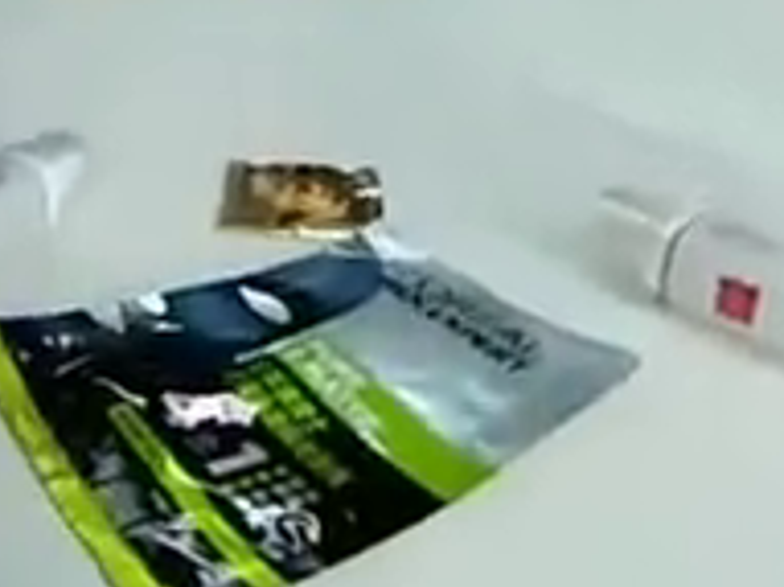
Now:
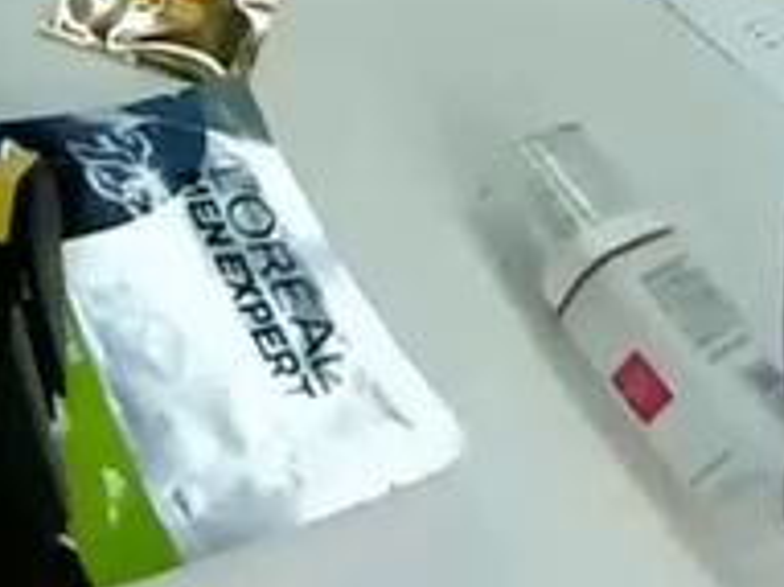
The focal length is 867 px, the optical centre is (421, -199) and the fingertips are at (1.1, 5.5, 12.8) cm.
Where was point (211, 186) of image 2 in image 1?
[398, 279]
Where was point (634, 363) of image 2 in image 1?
[724, 285]
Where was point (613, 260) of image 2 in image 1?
[682, 235]
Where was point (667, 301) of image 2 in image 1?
[725, 239]
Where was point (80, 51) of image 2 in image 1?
[254, 233]
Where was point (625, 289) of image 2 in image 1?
[699, 243]
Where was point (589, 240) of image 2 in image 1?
[664, 233]
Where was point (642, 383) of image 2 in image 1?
[735, 295]
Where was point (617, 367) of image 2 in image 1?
[715, 295]
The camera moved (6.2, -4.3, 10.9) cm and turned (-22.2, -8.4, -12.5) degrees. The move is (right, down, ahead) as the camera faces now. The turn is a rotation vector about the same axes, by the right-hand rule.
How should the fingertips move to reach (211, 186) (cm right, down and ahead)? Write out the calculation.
Match in image 1: (398, 279)
Lens distortion: too large to triangulate
Depth by eye ≈ 19.2 cm
Right of the camera ≈ -5.1 cm
Down from the camera ≈ 9.4 cm
Offset = (right, down, depth) − fingertips = (-5.1, 9.4, 19.2) − (1.1, 5.5, 12.8) = (-6.2, 3.9, 6.4) cm
Would closing now pinch that exact spot? no
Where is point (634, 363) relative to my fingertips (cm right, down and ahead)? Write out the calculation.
Match in image 1: (724, 285)
Lens distortion: noticeable, but triangulation still works here
Corrected for the turn = (724, 285) rotated by (22.2, 8.4, 12.5) degrees = (752, -18)
Parallax in y = -18 − 363 = -381 px
Pixels from centre = -18 − (-199) = 181 px
Depth = (focal length × move down − pixels from centre × move ahead) / parallax = (867 × (-4.3) − 181 × 10.9) / (-381) = (-3728.1 − 1972.9) / (-381) = -5701 / (-381) = 15.0 cm
Right of the camera ≈ 4.5 cm
Down from the camera ≈ 11.8 cm
Offset = (right, down, depth) − fingertips = (4.5, 11.8, 15.0) − (1.1, 5.5, 12.8) = (3.4, 6.3, 2.2) cm
Would closing now pinch that exact spot? no
